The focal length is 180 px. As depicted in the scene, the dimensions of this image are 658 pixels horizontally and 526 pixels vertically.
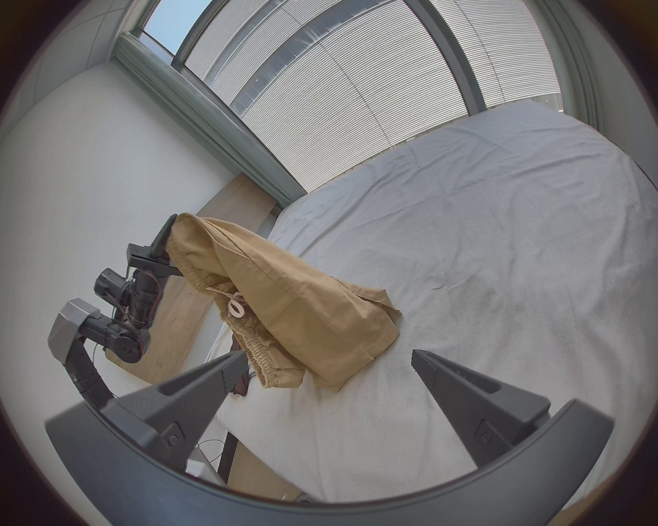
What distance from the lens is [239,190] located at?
121.3cm

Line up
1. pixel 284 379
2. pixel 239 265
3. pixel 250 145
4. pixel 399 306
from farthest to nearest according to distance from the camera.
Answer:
1. pixel 250 145
2. pixel 399 306
3. pixel 284 379
4. pixel 239 265

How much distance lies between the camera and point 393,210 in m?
0.560

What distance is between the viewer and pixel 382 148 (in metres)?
1.066

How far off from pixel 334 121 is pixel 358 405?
1409 millimetres

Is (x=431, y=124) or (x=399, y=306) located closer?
(x=399, y=306)

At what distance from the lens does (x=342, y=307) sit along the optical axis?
0.278 metres

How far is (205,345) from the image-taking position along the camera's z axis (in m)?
0.772

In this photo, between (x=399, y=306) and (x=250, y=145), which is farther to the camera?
(x=250, y=145)

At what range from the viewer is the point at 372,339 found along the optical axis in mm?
309

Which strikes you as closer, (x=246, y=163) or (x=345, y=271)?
(x=345, y=271)

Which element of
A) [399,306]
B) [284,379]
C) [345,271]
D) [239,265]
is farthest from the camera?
[345,271]

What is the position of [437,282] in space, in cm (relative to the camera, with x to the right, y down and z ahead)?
(22.5, 3.9, 33.0)

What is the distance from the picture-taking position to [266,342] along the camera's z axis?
278 mm

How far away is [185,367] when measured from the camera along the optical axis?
65.0 centimetres

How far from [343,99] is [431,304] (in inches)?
49.17

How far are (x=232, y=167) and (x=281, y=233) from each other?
0.763m

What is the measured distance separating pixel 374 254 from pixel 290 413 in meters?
0.469

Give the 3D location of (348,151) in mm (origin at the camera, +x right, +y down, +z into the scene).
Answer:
(143, -796, 1133)

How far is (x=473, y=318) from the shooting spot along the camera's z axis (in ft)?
0.801

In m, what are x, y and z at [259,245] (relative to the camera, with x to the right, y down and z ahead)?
(-0.110, -0.028, 0.272)

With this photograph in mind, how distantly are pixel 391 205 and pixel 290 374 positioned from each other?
1.879ft

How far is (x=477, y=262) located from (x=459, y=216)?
0.151 metres
